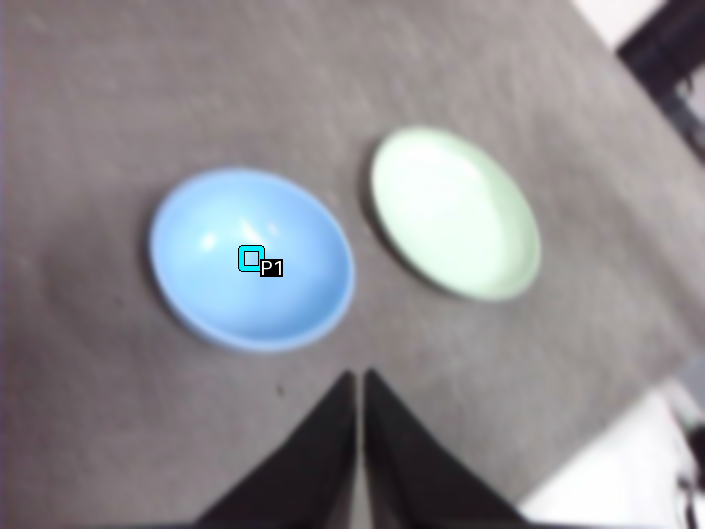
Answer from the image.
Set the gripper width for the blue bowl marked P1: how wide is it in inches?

5.5 inches.

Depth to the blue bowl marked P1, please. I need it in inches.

14.7 inches.

